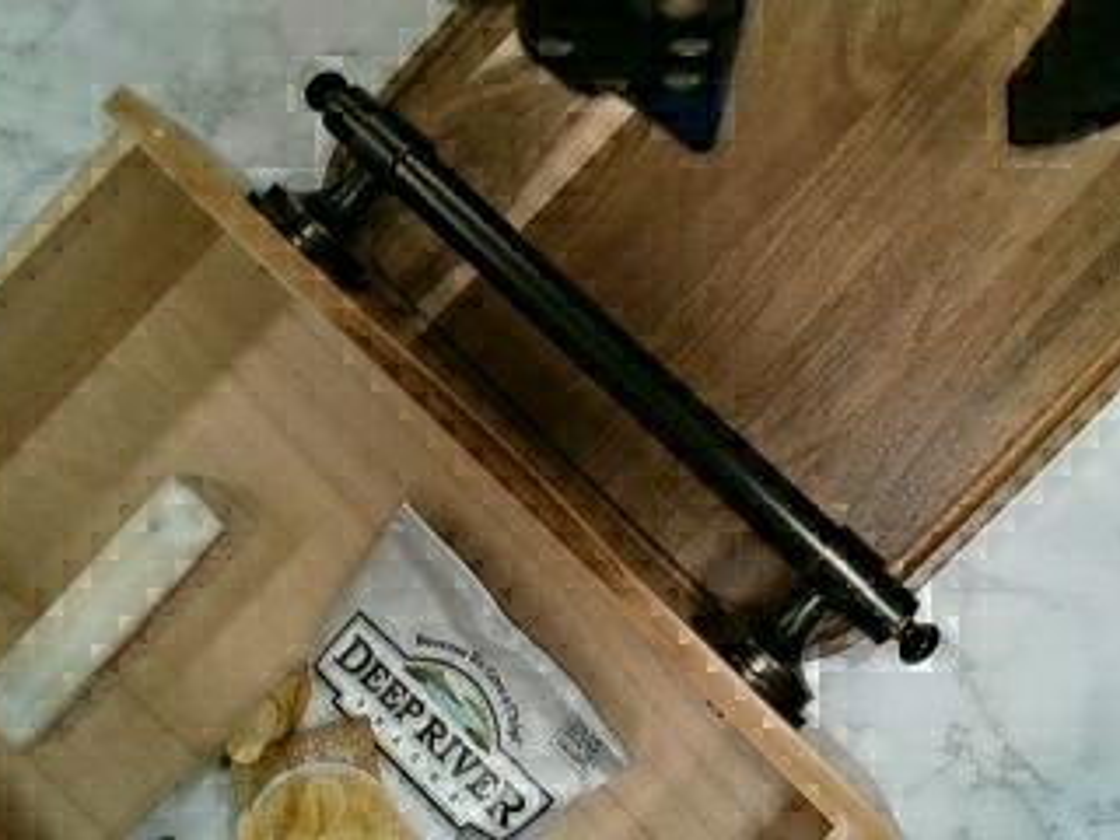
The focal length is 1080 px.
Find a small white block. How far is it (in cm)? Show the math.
Location: (96, 614)
Edge pixels: (75, 579), (135, 633)
Apparent size = √((135 - 75)² + (633 - 579)²) = 81 px
True size ≈ 3.0 cm
Depth = focal length × true size / apparent size = 1080 × 3.0 / 81 = 40.0 cm
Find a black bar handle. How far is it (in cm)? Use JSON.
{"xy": [614, 358], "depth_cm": 38.0}
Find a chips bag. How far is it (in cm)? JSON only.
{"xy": [435, 719], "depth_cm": 39.6}
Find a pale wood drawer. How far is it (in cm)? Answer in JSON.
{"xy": [106, 404], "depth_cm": 45.2}
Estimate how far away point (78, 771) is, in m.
0.44
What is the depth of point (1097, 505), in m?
0.44
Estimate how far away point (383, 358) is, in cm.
36.7
